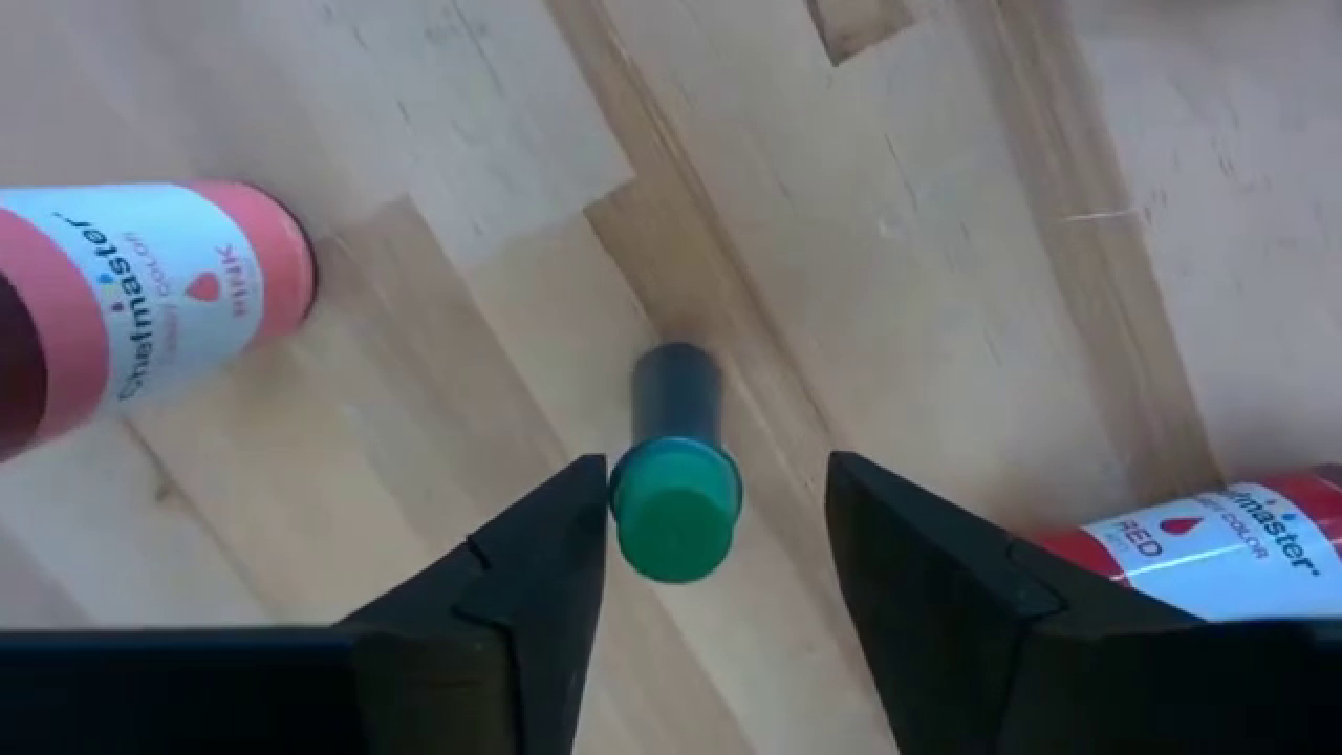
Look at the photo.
Which side edge, right or left, would the pink bottle at (x=156, y=271) leave the frame through if it took the shortest horizontal path out? left
To put the green cap at (x=678, y=479) on the opposite side of the pink bottle at (x=156, y=271) in the camera's view, should it be moved left or right? left
